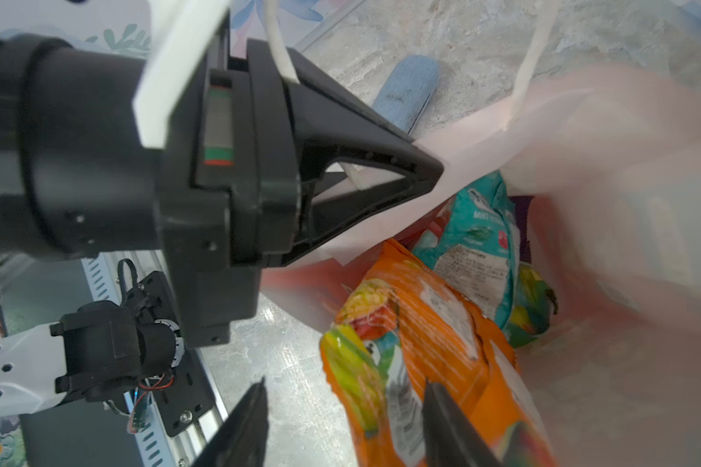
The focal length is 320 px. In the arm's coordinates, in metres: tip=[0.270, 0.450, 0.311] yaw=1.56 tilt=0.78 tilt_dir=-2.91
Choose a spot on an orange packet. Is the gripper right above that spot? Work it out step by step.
Orange packet: at (390, 311)
Spot straight below the gripper: (349, 393)
Offset right in the picture ≈ 0.013 m
Offset up in the picture ≈ 0.024 m
Picture right, in the arm's axes = (cos(yaw), sin(yaw)) = (cos(1.56), sin(1.56)) = (0.011, 1.000)
Picture up, in the arm's axes = (-sin(yaw), cos(yaw)) = (-1.000, 0.011)
Move = offset right * picture right + offset up * picture up = 0.013 * (0.011, 1.000) + 0.024 * (-1.000, 0.011) = (-0.024, 0.013) m
New position = tip + move = (0.270, 0.450) + (-0.024, 0.013) = (0.246, 0.463) m
Length of the move = sqrt((-0.024)^2 + 0.013^2) = 0.027 m
Lined up (within 0.02 m)? 0.027 >= 0.02, so no
